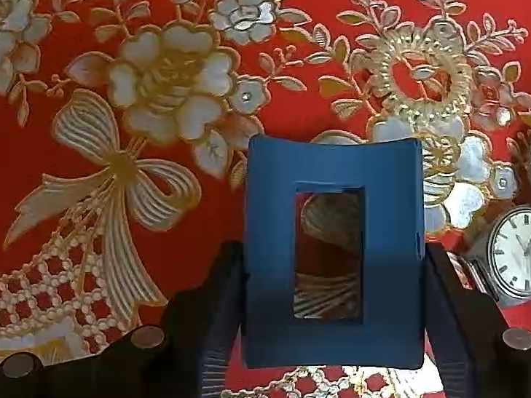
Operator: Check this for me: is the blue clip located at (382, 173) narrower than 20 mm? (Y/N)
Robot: N
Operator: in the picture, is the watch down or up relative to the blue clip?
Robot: Down
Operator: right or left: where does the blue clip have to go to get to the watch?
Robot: Right
